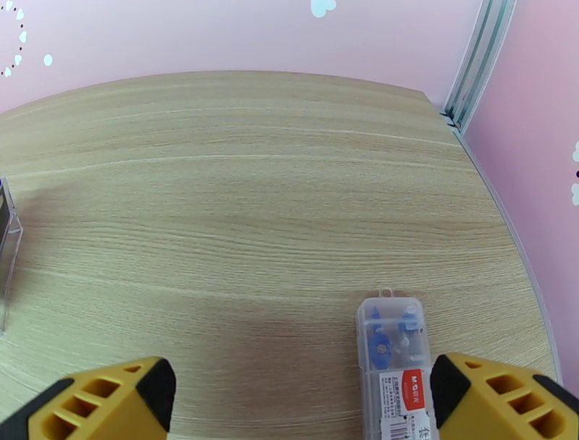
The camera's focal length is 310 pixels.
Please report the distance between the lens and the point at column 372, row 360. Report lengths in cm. Seen from the camera, the point at column 372, row 360 lies at a depth of 15.4 centimetres.
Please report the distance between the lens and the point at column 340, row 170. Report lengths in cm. Seen from the camera, the point at column 340, row 170 lies at a depth of 26.5 centimetres.
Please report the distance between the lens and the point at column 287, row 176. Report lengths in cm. Seen from the camera, the point at column 287, row 176 lies at a depth of 25.1 centimetres.
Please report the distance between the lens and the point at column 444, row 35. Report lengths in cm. Seen from the camera, the point at column 444, row 35 lies at a depth of 33.6 centimetres.
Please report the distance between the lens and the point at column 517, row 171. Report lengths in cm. Seen from the camera, the point at column 517, row 171 lies at a depth of 31.6 centimetres.
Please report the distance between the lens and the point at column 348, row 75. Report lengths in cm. Seen from the camera, the point at column 348, row 75 lies at a depth of 39.6 centimetres.
